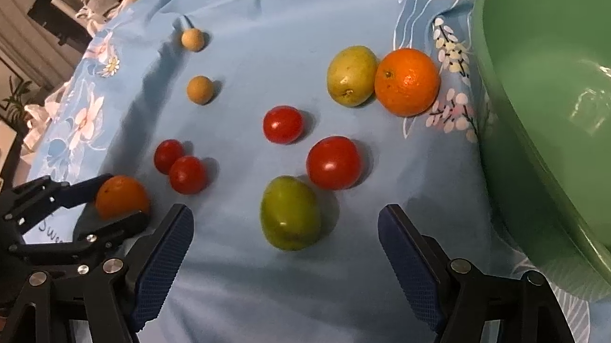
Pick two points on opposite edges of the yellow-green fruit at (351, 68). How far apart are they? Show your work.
Real span ≈ 4.2 cm
Edge pixels: (347, 107), (355, 45)
Apparent span = √((355 − 347)² + (107 − 45)²) = 63 px
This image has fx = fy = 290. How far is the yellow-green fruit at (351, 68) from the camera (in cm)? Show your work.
Distance = focal length × real span / apparent span = 290 × 4.2 / 63 = 19.3 cm
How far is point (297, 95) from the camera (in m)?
0.223
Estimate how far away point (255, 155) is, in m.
0.205
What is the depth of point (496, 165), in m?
0.097
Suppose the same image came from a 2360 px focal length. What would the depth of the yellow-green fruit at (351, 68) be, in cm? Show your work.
Distance = focal length × real span / apparent span = 2360 × 4.2 / 63 = 157.3 cm
